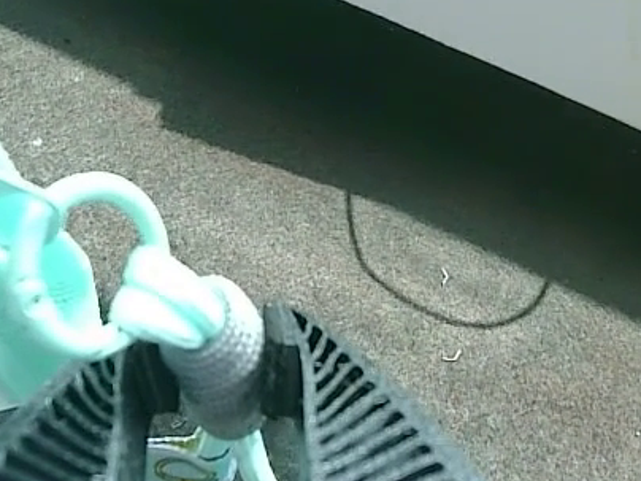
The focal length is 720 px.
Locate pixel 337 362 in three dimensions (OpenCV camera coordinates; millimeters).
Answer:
(3, 19, 114)

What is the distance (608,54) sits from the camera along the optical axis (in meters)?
0.349

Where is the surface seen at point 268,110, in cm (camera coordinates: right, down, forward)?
(-2.0, -5.1, 27.7)

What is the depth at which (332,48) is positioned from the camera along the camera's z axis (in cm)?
30.0

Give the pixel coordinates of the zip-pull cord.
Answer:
(208,343)

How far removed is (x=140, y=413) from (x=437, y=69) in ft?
0.766

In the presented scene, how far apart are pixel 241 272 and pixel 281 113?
73 mm

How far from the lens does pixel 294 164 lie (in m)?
0.267

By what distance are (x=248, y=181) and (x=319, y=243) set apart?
0.034m

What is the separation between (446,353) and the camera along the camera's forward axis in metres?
0.241

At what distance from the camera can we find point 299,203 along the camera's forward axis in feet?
0.841

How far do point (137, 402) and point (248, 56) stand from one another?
0.675ft

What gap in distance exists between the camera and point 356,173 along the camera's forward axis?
27.1cm

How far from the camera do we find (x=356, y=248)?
25.3 centimetres

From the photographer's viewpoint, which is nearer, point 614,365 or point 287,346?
point 287,346

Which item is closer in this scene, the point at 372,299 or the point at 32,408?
the point at 32,408

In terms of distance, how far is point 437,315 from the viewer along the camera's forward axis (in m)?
0.247
